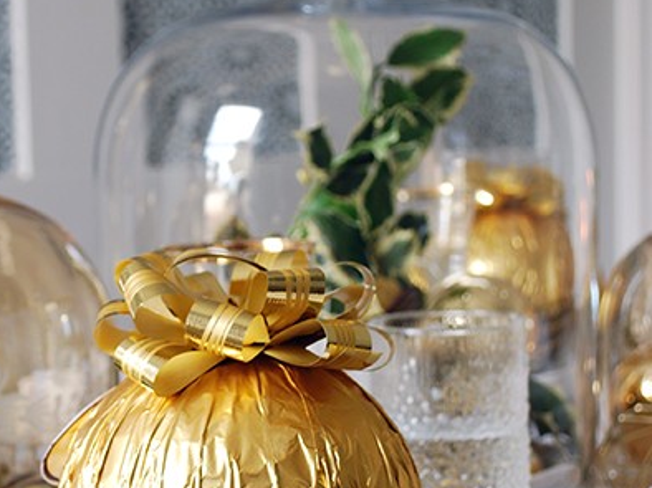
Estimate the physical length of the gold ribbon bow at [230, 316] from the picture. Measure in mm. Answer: 82 millimeters
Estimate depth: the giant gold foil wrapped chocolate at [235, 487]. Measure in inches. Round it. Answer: 28 inches
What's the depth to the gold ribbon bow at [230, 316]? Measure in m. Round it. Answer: 0.72 meters
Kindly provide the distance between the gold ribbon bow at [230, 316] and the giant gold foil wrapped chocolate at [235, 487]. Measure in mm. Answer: 53 millimeters
